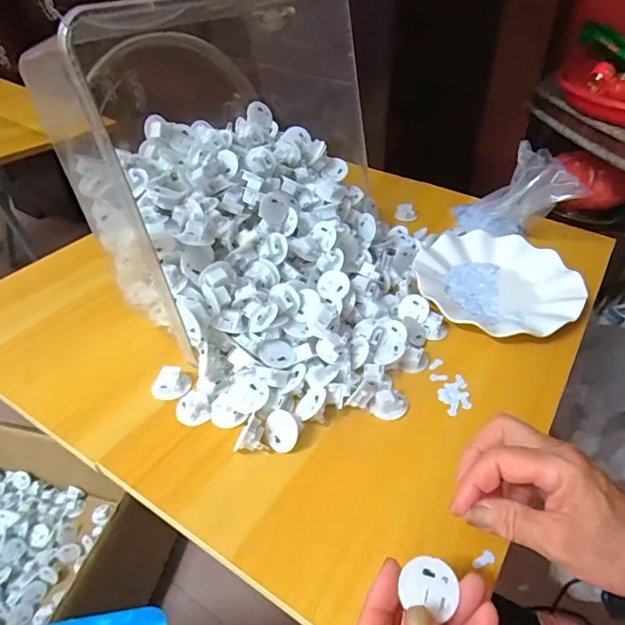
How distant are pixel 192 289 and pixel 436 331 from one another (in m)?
0.244

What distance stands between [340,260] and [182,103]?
86.5cm

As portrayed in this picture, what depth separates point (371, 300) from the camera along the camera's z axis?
51.1 centimetres

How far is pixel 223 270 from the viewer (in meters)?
0.455

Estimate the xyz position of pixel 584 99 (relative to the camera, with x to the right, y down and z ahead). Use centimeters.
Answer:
(52.1, -40.8, 86.6)

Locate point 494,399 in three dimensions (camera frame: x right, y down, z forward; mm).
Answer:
(165, 78, 437)

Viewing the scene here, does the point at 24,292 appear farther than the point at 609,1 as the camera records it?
No

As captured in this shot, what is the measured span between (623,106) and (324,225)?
67.1 cm

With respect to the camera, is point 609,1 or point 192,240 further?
point 609,1

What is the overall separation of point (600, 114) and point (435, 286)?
2.005ft

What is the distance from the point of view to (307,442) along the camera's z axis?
1.374ft

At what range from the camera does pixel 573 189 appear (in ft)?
1.759

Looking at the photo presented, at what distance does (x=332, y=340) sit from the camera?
450 millimetres

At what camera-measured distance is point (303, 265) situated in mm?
524

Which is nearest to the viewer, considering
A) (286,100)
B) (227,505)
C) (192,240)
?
(227,505)

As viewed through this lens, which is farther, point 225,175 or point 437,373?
point 225,175

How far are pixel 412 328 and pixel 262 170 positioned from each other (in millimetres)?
237

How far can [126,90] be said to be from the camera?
3.698 feet

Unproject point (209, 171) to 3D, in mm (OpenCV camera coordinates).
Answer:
(-103, -144, 504)

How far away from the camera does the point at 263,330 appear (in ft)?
1.482

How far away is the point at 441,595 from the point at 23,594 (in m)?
0.827

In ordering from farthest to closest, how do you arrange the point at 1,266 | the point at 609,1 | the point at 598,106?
the point at 1,266, the point at 609,1, the point at 598,106

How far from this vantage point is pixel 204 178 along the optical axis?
491 mm
